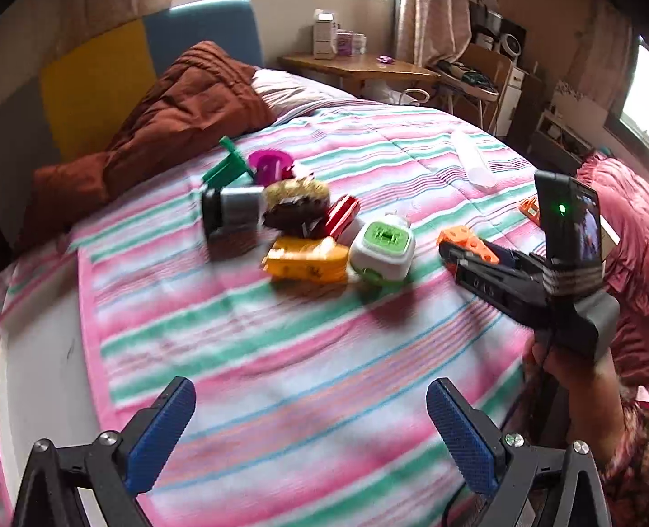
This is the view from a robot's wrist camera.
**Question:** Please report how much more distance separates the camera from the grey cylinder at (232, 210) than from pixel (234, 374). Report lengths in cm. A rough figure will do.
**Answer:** approx. 7 centimetres

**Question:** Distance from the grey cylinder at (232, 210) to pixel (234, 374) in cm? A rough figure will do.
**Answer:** approx. 15 centimetres

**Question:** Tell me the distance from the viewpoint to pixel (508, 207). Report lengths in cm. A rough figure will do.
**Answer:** approx. 35 centimetres

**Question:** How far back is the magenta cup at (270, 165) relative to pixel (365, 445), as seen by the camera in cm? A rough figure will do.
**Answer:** approx. 17 centimetres

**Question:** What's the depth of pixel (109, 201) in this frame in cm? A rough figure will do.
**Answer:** approx. 32 centimetres

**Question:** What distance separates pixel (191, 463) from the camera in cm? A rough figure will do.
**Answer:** approx. 13 centimetres

